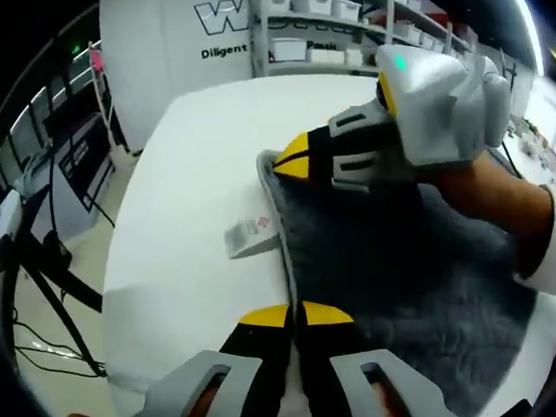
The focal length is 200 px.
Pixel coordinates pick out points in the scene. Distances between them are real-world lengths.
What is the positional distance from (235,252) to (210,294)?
0.042 meters

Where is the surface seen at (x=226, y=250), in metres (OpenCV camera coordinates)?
(-0.045, 0.036, 0.171)

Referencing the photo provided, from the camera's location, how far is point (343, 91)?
0.541m

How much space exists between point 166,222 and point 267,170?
130mm

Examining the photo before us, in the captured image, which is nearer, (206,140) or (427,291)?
(427,291)

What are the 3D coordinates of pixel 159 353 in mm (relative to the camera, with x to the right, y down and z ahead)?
(-94, 109, 105)

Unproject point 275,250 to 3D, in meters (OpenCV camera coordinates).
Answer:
(-0.003, 0.035, 0.167)

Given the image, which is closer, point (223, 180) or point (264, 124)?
point (223, 180)

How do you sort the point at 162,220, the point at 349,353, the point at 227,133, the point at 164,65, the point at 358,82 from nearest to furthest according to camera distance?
1. the point at 349,353
2. the point at 162,220
3. the point at 227,133
4. the point at 358,82
5. the point at 164,65

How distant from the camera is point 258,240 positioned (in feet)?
0.562

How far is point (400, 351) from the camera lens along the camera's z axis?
90 millimetres

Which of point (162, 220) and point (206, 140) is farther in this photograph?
point (206, 140)

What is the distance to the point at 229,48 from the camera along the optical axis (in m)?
1.694

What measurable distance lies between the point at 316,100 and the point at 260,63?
1.723m

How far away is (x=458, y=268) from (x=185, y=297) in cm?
24.0

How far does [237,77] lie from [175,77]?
74.1 centimetres

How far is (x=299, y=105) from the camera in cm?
42.3

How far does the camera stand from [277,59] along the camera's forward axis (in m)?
1.674

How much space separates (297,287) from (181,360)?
4.17 inches

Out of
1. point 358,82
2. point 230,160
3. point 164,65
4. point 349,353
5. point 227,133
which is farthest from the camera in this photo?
point 164,65

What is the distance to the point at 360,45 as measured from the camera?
181.4cm

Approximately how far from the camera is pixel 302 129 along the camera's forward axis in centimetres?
32.6

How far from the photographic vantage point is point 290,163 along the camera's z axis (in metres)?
0.215
